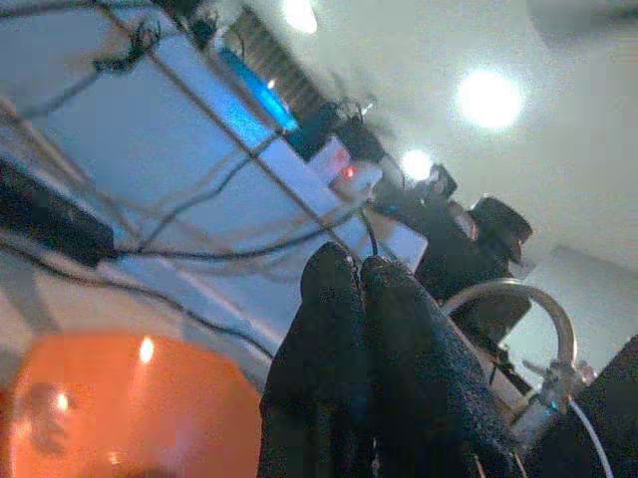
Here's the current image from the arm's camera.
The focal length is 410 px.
Depth check: which is nearer the camera, point x=355, y=232 or point x=136, y=366? point x=136, y=366
farther from camera: point x=218, y=276 or point x=67, y=83? point x=218, y=276
For this image, determine the depth of point x=321, y=140. (in cm) 56.1
